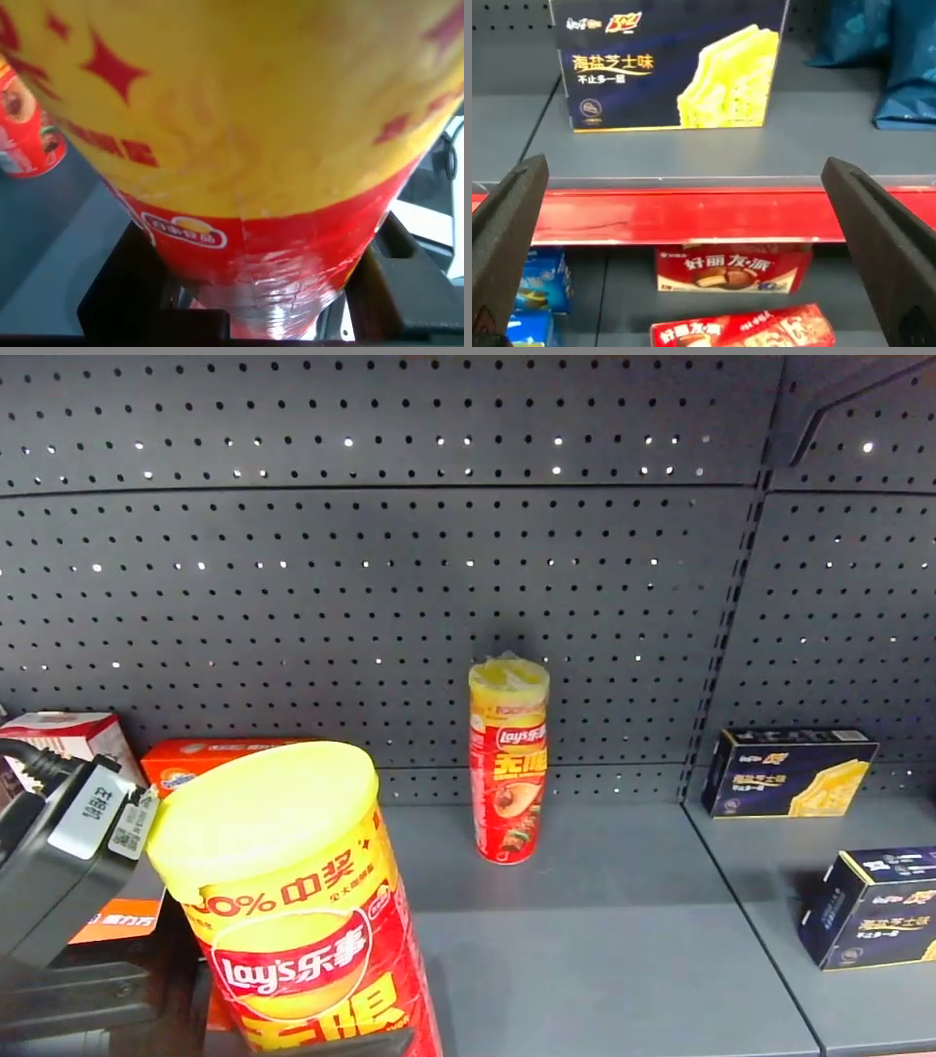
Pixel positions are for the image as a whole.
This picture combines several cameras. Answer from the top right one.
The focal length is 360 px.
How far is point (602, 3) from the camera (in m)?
0.269
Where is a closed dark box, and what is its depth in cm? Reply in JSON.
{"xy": [666, 57], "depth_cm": 29.9}
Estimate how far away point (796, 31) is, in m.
0.504
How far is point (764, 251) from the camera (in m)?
0.564
